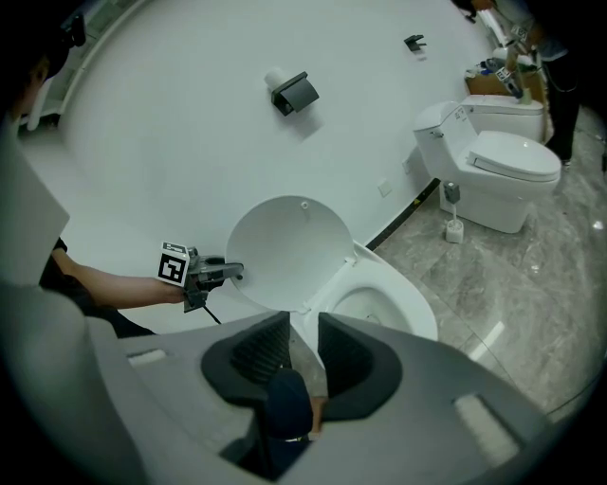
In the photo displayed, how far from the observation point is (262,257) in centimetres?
38.5

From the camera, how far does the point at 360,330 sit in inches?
2.90

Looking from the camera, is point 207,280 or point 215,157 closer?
point 207,280

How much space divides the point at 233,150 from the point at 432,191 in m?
1.43

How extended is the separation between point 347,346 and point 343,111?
2.971 ft

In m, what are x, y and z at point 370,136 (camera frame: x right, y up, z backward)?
(0.374, 0.589, -0.656)

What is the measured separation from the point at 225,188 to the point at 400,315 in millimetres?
868

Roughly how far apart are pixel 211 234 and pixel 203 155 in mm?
410

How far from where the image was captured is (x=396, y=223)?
964 mm

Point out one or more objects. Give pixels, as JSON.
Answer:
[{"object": "dark box", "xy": [294, 92]}]

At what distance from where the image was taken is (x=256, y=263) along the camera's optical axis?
382mm

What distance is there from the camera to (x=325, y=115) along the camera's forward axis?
0.57 metres

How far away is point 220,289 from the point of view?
875 millimetres

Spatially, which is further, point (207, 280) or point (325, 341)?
point (207, 280)

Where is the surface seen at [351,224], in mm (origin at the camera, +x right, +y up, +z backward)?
(303, 111, -882)

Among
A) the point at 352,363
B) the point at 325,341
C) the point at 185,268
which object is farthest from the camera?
the point at 185,268

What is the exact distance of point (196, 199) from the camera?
2.017 ft

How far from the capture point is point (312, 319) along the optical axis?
48.2 cm
